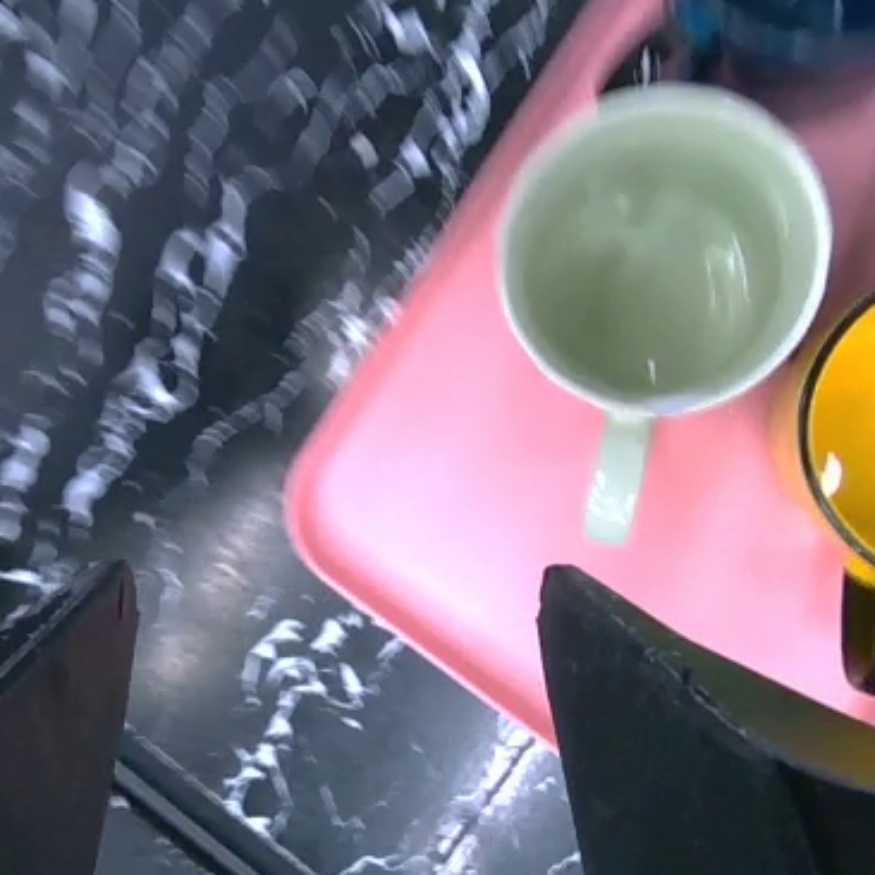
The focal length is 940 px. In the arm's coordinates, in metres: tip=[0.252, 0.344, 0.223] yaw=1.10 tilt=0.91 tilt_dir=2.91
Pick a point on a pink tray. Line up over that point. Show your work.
Pink tray: pixel (441, 476)
Where the gripper would land: (504, 515)
Error right in the picture: about -0.023 m
Error up in the picture: about 0.014 m
Picture right, in the arm's axes = (cos(yaw), sin(yaw)) = (cos(1.10), sin(1.10)) = (0.454, 0.891)
Picture up, in the arm's axes = (-sin(yaw), cos(yaw)) = (-0.891, 0.454)
Move = error right * picture right + error up * picture up = -0.023 * (0.454, 0.891) + 0.014 * (-0.891, 0.454) = (-0.023, -0.014) m
Target = tip + move = (0.252, 0.344) + (-0.023, -0.014) = (0.229, 0.330) m
Length of the move = sqrt((-0.023)^2 + (-0.014)^2) = 0.027 m
Lined up already (within 0.02 m)? 0.027 >= 0.02, so no
